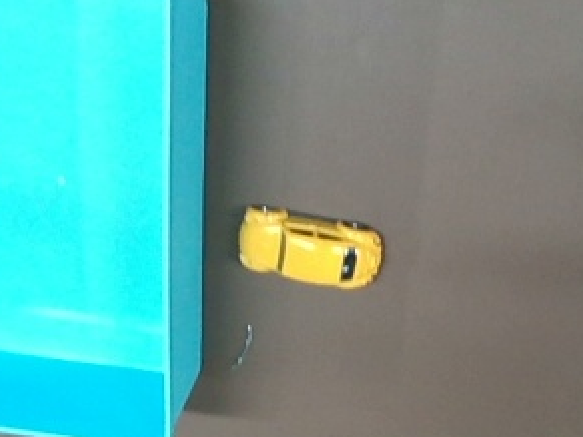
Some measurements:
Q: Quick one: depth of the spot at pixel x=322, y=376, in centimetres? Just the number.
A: 62.0
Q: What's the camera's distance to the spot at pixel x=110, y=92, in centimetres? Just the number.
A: 58.9
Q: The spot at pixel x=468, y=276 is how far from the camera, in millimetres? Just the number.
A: 573
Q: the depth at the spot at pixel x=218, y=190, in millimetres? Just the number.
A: 593
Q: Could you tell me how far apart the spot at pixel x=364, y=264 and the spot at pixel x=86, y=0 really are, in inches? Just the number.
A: 10.5
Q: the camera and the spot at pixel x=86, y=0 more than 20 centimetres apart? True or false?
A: True.
